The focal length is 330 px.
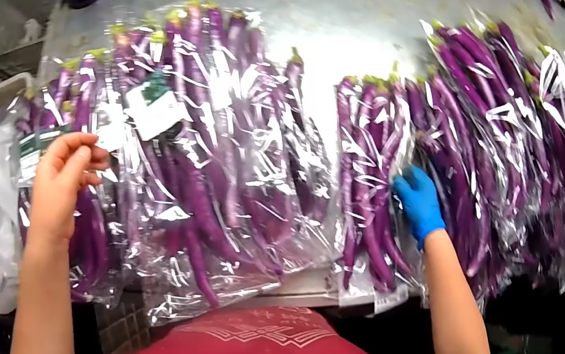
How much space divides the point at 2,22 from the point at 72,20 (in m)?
1.22

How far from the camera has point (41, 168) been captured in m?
0.27

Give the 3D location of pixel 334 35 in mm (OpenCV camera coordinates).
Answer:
(108, -271, 603)

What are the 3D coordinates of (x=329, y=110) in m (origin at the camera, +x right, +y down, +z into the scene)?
(0.081, -0.112, 0.561)

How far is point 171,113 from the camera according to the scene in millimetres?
380

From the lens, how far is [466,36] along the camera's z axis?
0.52 m

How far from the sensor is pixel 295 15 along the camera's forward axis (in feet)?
1.97

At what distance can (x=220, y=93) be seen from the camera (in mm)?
411

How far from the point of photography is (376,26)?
61.5 cm

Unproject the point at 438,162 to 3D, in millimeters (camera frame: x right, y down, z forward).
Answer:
(260, -22, 510)

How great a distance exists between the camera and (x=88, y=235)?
396mm

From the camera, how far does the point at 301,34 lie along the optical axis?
0.60 m

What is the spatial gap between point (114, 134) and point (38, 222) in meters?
0.20

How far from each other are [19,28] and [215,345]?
1976 millimetres

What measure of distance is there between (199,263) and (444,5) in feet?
2.41

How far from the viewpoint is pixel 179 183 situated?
415 millimetres
